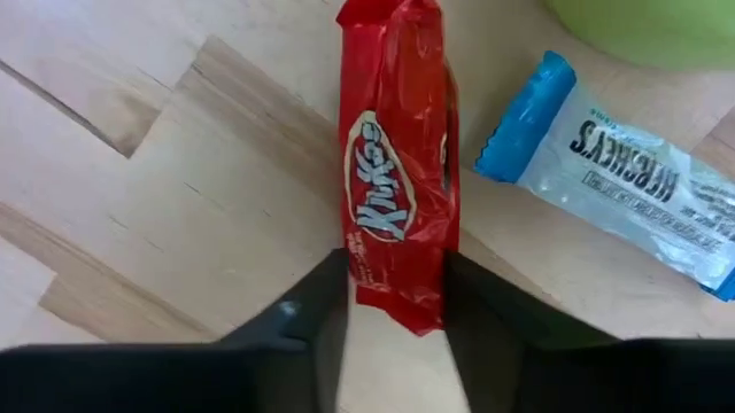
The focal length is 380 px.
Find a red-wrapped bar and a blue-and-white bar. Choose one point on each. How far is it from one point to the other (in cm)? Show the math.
Red-wrapped bar: at (396, 172), depth ≈ 8.8 cm
Blue-and-white bar: at (620, 172), depth ≈ 9.7 cm
Difference across the image ≈ 5.9 cm
Depth difference = 9.7 - 8.8 = 0.9 cm
Straight-line distance = √(difference across the image² + depth difference²) = √(5.9² + 0.9²) = 6.0 cm
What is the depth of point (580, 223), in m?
0.112
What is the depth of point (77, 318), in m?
0.119
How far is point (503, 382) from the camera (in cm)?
6.8
